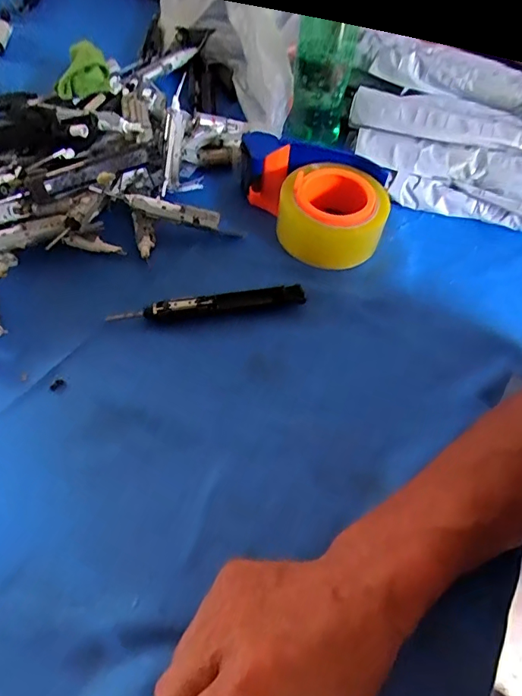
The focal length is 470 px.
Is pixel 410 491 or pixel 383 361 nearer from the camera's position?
pixel 410 491

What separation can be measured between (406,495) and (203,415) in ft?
0.497

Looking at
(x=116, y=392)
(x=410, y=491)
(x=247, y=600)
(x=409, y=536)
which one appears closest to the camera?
(x=247, y=600)

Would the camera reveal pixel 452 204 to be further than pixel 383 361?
Yes

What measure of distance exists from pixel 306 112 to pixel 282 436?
38.7 centimetres

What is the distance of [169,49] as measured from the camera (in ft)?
2.044

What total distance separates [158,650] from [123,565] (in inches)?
2.05

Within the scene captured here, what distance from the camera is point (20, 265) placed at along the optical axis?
0.427 m

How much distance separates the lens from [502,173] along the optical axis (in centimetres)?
47.1

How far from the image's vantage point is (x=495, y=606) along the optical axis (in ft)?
0.917

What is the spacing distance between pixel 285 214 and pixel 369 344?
0.481 ft

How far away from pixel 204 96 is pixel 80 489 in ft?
1.619

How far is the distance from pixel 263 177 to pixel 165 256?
128 mm

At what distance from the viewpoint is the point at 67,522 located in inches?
12.13

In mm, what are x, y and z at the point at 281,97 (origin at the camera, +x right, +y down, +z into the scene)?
(23, -275, 512)

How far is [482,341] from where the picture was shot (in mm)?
422

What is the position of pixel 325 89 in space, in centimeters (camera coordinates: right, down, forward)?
(7.1, -28.2, 50.8)

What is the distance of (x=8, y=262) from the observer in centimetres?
42.7

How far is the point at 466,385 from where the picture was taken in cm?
38.8

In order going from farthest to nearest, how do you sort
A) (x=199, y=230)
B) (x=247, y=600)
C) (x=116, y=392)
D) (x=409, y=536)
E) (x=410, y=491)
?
(x=199, y=230), (x=116, y=392), (x=410, y=491), (x=409, y=536), (x=247, y=600)

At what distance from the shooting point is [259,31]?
0.510m

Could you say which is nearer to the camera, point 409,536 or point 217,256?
point 409,536

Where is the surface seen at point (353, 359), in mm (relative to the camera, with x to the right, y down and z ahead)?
(78, 10, 395)
